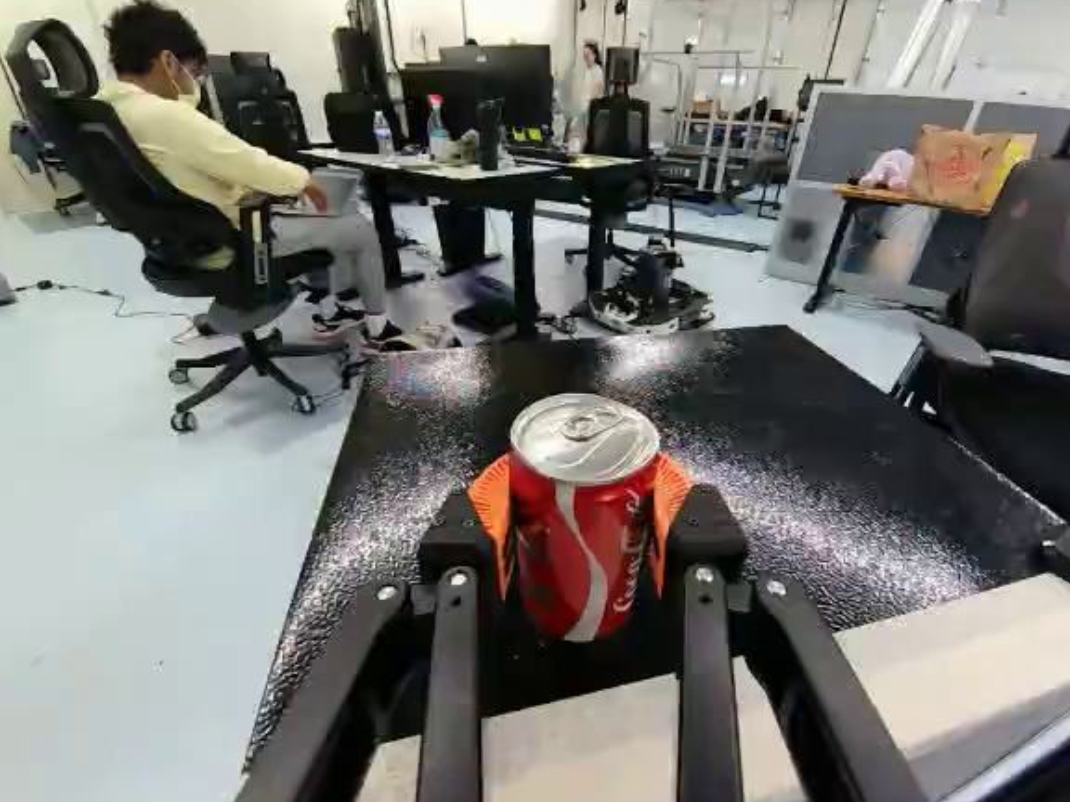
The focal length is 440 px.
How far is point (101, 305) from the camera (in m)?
2.403
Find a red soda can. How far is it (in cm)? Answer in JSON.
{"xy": [582, 533], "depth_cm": 16.3}
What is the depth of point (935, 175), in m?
2.153
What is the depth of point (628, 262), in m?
2.965
